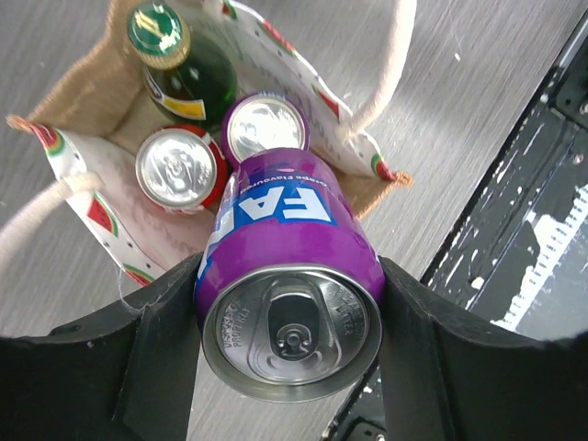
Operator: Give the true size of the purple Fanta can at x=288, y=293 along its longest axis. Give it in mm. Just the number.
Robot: 106
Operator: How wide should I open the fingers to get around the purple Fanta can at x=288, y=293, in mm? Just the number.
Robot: 58
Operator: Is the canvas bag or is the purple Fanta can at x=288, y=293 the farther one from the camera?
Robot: canvas bag
